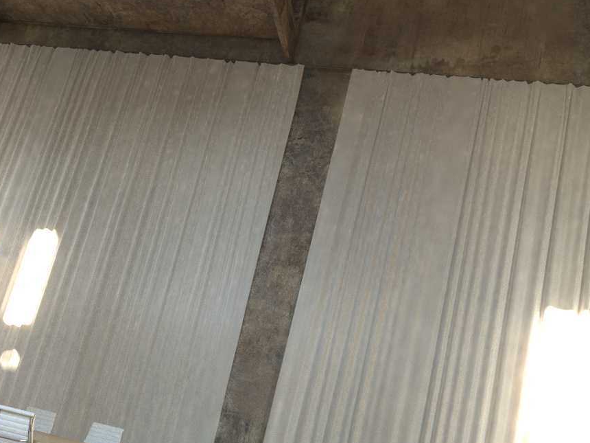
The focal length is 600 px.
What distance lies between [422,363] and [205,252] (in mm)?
4526

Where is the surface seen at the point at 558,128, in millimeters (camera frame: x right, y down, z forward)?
(4716, -1625, 11222)

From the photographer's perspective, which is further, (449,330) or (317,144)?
(317,144)

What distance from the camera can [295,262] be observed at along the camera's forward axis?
11271 millimetres

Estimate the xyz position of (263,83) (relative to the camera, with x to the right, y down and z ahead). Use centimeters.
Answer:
(-64, -276, 1282)

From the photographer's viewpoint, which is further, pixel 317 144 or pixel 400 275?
pixel 317 144

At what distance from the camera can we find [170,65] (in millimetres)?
13378

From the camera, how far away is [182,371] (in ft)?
34.7

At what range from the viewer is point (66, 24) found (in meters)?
14.5

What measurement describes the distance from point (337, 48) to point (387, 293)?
5.38m

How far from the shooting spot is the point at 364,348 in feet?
33.6

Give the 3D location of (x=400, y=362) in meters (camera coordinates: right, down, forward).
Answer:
(1.79, 2.38, 10.01)

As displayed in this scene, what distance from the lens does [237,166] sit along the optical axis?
12.2 meters

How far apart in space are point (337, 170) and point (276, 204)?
1.32 meters

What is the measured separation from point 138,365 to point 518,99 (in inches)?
337

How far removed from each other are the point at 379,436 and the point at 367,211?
13.3 feet

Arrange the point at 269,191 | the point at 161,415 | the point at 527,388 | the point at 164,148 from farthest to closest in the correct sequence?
the point at 164,148, the point at 269,191, the point at 161,415, the point at 527,388

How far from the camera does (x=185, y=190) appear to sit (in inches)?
478

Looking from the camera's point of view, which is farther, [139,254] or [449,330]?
[139,254]

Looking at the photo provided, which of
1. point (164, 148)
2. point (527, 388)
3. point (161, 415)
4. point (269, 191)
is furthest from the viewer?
point (164, 148)

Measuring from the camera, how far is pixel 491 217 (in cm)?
1081

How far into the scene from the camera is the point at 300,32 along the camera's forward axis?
13.3 metres

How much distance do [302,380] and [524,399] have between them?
3.65m
